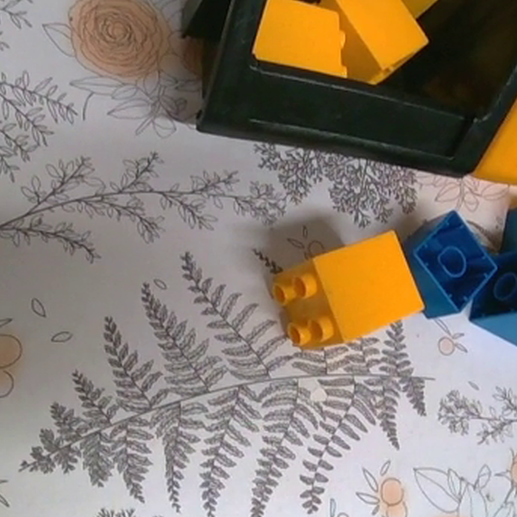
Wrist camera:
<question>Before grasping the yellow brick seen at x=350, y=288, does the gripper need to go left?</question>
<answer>no</answer>
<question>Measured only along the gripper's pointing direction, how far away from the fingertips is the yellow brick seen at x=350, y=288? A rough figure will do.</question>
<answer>About 11 centimetres along the axis.</answer>
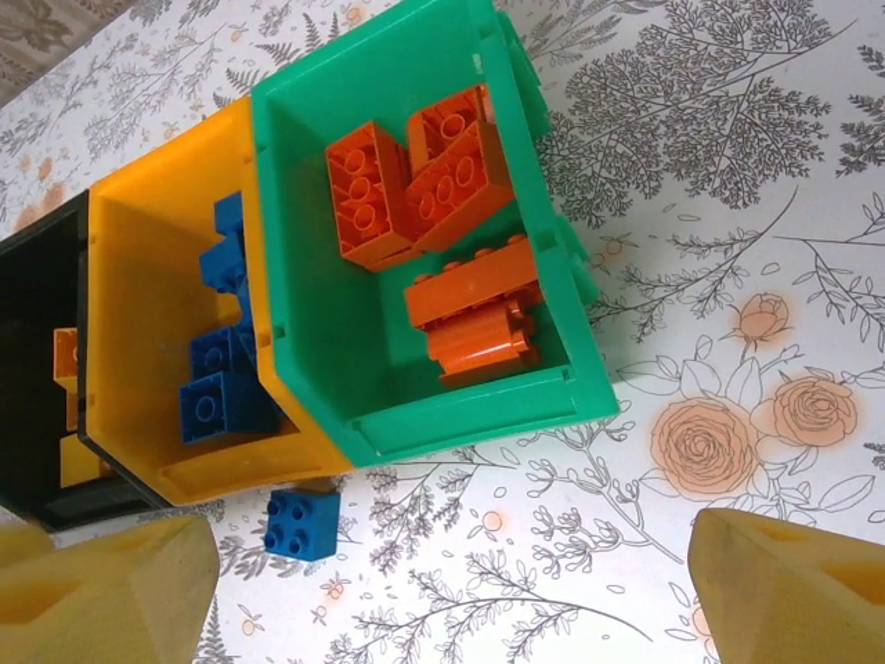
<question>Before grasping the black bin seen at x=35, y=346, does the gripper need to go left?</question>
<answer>yes</answer>
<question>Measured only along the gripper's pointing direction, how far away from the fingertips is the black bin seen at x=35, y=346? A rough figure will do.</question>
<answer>About 25 centimetres along the axis.</answer>
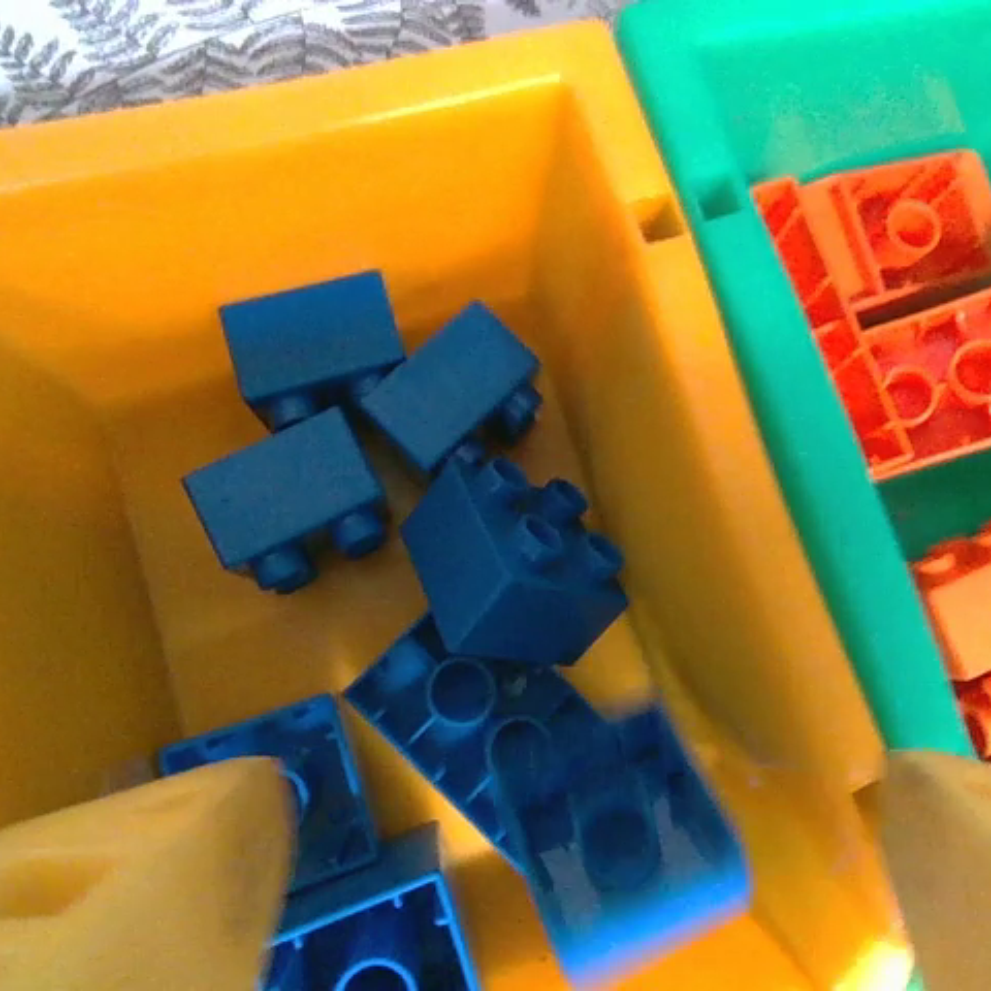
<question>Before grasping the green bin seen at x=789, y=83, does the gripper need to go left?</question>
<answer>no</answer>
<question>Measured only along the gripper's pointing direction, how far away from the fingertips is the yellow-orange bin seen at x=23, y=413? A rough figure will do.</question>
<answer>About 6 centimetres along the axis.</answer>
